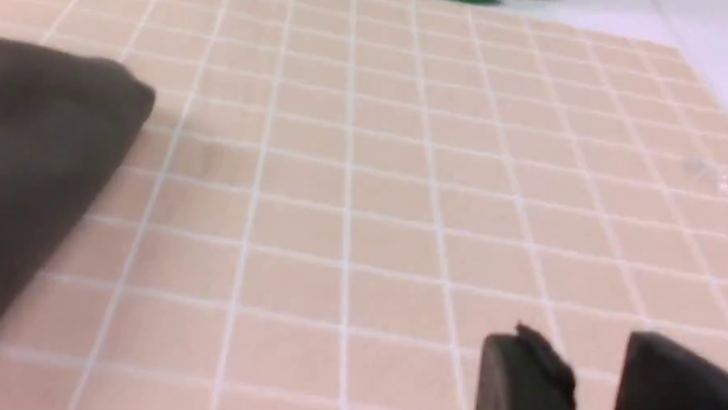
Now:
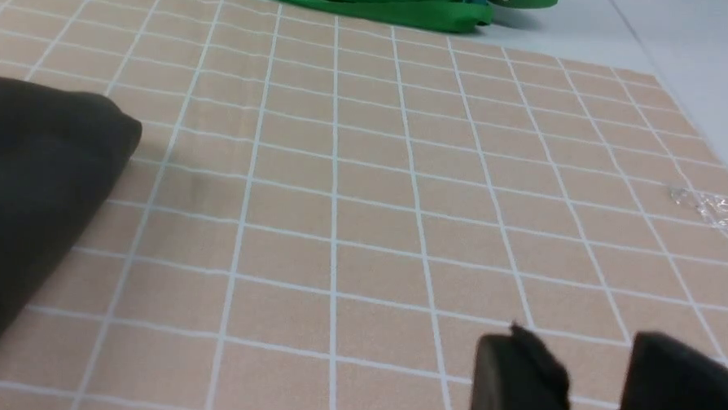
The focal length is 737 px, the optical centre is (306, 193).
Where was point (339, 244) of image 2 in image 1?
[353, 214]
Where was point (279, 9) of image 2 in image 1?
out of view
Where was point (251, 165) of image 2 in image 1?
[265, 134]
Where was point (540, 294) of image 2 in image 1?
[555, 268]
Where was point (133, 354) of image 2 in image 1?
[145, 322]
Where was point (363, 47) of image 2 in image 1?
[380, 16]
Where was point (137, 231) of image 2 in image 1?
[149, 199]
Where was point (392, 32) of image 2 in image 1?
[411, 0]
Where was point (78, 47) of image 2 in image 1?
[92, 13]
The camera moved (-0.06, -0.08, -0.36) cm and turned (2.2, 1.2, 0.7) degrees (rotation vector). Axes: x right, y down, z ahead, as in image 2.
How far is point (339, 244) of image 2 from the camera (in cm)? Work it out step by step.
Match in image 1: (353, 214)
Lens distortion: small
Corrected for the turn = (353, 214) rotated by (-2.2, -1.2, -0.7) degrees = (338, 242)
Shift in y = 242 - 244 = -2 px, too small to triangulate
Estimated depth: about 38.2 cm
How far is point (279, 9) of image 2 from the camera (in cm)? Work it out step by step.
Match in image 1: out of view, so can't triangulate
Estimated depth: about 63.0 cm
